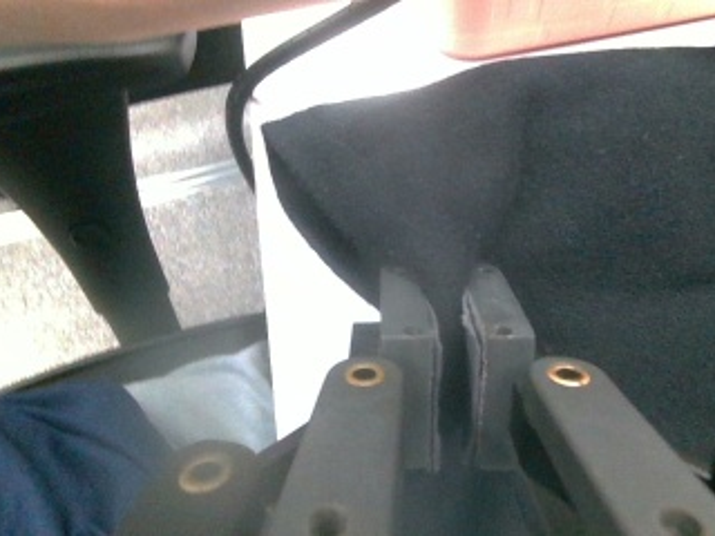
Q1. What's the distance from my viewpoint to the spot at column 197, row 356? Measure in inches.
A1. 15.8 inches

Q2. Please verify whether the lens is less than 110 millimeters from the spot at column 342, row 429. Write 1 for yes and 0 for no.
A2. 1

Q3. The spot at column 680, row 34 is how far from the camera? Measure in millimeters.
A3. 275 millimeters

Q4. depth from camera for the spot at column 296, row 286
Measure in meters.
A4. 0.200 meters

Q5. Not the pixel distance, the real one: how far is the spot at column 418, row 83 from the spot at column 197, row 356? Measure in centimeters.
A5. 27.3 centimeters

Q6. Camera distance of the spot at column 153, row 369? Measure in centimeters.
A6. 40.4 centimeters

